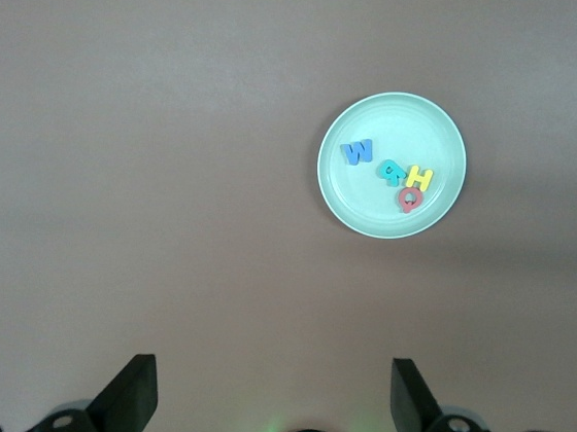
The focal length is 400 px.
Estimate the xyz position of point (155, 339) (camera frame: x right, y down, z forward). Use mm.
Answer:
(-230, 214, 688)

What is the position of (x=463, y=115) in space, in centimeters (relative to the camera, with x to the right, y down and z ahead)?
(23.8, -13.7, 54.0)

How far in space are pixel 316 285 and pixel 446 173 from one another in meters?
0.255

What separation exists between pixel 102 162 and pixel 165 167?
0.329 ft

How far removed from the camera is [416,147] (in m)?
0.553

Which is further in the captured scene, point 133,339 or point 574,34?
point 133,339

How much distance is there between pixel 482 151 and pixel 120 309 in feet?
2.047

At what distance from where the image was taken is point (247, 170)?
0.597 metres

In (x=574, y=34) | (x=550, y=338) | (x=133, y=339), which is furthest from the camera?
(x=133, y=339)

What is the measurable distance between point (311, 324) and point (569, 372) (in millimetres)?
415

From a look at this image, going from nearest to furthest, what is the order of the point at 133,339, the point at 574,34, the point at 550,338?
the point at 574,34
the point at 550,338
the point at 133,339

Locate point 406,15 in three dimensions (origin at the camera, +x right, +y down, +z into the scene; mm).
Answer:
(154, -261, 521)

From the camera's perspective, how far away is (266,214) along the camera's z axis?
0.610 m

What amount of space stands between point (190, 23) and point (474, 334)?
0.625 meters

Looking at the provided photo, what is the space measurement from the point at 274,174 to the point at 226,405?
0.424 meters

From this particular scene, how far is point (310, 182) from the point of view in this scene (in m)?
0.589

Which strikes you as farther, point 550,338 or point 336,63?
point 550,338

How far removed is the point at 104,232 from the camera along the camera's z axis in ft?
2.135

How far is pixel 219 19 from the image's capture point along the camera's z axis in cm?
55.1

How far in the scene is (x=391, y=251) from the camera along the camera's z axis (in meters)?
0.598

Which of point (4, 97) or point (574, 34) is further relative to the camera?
point (4, 97)

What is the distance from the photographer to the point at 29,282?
0.690 m

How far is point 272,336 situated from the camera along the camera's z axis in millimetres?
658
